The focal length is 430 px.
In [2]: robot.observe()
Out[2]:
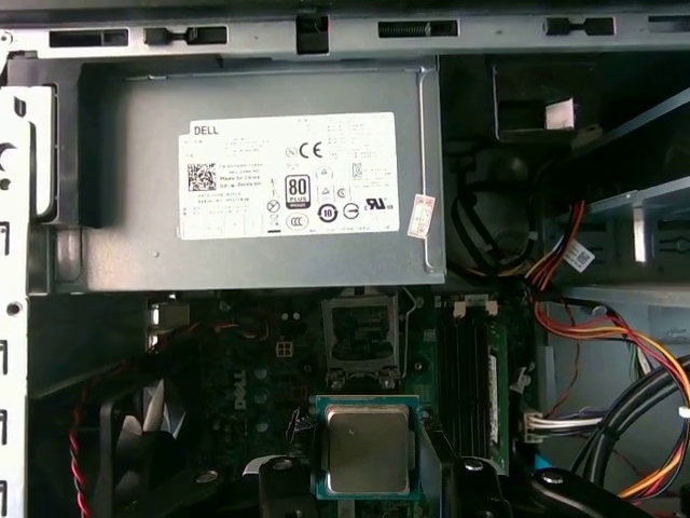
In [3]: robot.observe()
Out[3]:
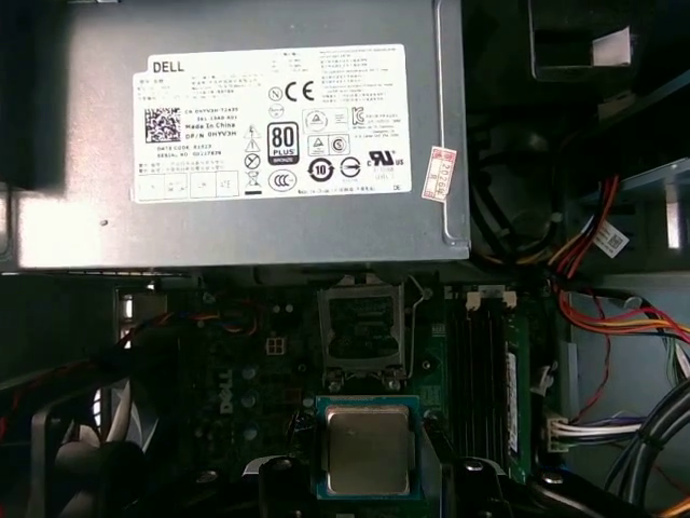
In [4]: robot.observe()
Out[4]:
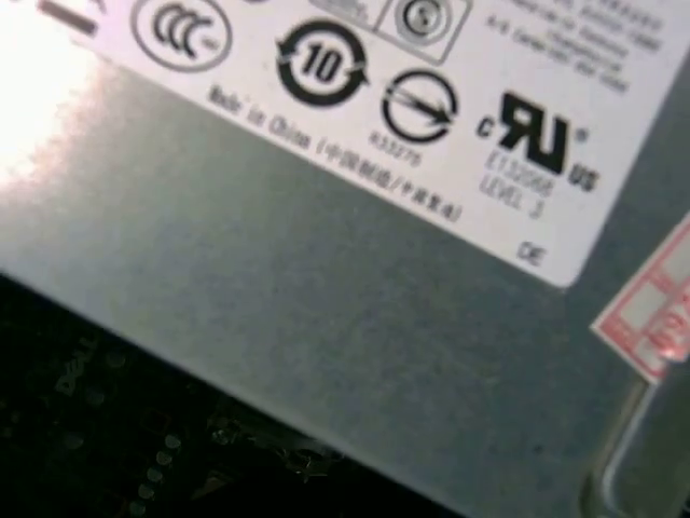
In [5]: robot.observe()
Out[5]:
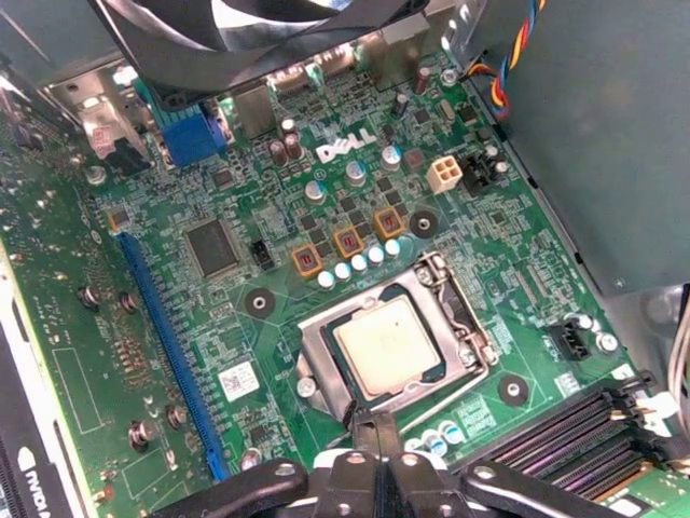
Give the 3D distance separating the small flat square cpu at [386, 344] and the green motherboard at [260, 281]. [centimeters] Approximately 5.7 centimetres.
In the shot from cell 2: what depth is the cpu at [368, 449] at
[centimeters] Approximately 15.1 centimetres.
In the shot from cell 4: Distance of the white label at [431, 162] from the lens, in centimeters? Approximately 3.3 centimetres.
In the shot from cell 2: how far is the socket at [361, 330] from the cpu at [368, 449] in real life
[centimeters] Approximately 14.3 centimetres.
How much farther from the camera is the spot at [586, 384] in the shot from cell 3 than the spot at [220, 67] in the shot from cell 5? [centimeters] 13.5 centimetres.
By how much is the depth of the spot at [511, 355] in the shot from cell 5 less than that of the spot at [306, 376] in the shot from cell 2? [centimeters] 11.7 centimetres.
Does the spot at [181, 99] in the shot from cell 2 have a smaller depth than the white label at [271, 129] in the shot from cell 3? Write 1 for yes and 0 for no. 0
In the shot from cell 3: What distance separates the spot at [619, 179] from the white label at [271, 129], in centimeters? Approximately 19.0 centimetres.
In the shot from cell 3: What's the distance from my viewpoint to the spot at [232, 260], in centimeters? Approximately 11.9 centimetres.
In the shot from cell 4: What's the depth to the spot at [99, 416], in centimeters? Approximately 17.4 centimetres.
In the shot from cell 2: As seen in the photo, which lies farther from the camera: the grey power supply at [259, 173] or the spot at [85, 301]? The spot at [85, 301].
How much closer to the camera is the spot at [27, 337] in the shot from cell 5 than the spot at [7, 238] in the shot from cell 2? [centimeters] 4.1 centimetres.
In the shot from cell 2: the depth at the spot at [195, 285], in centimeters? Approximately 15.1 centimetres.
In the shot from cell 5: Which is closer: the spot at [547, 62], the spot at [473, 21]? The spot at [547, 62].
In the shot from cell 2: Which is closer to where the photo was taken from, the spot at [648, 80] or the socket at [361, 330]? The spot at [648, 80].
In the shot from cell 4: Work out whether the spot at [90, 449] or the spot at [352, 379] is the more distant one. The spot at [90, 449].
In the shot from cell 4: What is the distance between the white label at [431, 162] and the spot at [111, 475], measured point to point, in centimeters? Approximately 19.5 centimetres.
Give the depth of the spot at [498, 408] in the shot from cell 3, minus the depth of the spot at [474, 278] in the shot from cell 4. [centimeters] 21.9 centimetres.
